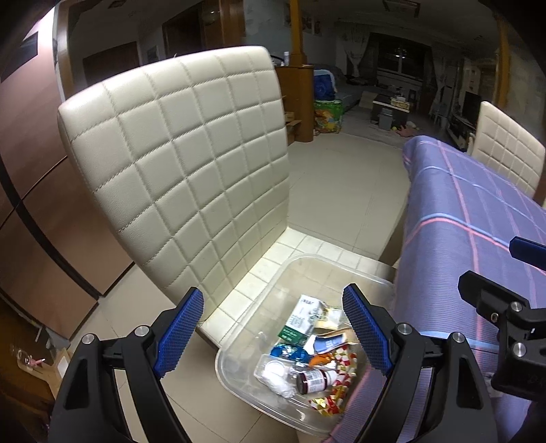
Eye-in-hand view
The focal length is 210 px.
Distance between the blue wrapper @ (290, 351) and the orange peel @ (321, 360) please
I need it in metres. 0.064
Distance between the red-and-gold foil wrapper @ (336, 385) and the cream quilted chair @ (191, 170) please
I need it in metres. 0.432
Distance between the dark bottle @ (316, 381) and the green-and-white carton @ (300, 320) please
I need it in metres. 0.127
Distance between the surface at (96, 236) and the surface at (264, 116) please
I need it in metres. 1.096
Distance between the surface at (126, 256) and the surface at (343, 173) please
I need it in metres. 1.775
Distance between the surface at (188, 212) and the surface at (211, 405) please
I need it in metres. 0.804
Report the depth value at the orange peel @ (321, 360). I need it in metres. 0.348
